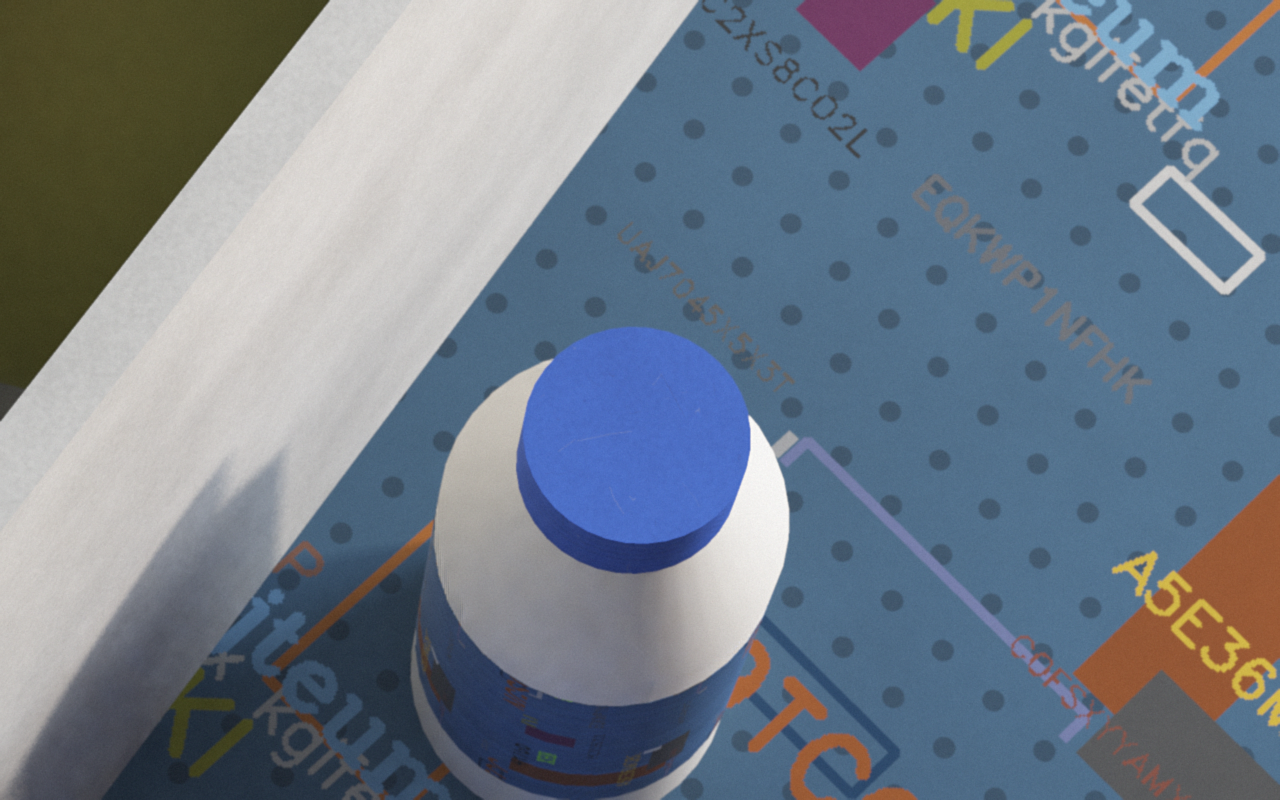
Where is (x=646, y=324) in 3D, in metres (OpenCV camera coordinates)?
(0.001, -0.012, 0.744)

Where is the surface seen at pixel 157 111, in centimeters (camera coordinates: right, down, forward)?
(-6.7, -4.0, 66.1)

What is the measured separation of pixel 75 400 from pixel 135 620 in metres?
0.103

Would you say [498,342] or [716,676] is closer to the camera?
[716,676]

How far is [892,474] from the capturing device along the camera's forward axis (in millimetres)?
740

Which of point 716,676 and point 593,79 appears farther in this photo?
point 593,79

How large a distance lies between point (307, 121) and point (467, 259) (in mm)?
150

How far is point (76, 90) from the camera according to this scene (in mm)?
658

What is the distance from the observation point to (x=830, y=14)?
76.5cm

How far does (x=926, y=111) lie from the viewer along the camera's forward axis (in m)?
0.761

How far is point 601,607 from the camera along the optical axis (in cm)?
63.4

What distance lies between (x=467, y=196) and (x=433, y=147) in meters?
0.045

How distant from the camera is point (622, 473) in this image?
2.030 feet

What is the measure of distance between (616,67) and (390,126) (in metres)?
0.130

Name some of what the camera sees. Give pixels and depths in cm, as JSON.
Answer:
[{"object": "bottle", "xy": [596, 572], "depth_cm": 63.0}]

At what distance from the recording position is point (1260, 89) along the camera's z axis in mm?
768

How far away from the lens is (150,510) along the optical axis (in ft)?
2.017

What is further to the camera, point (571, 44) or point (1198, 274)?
point (1198, 274)
